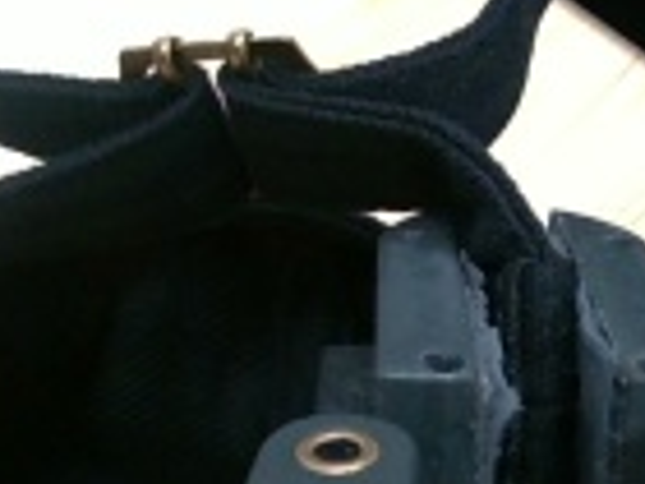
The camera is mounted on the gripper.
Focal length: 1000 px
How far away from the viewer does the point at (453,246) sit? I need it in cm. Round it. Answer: 11 cm
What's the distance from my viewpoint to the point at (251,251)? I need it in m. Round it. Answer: 0.16 m
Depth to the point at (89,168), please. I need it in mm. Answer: 123 mm
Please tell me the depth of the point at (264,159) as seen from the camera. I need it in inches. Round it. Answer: 5 in
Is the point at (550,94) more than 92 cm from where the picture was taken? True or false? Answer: false
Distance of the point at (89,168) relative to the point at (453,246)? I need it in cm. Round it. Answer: 5 cm
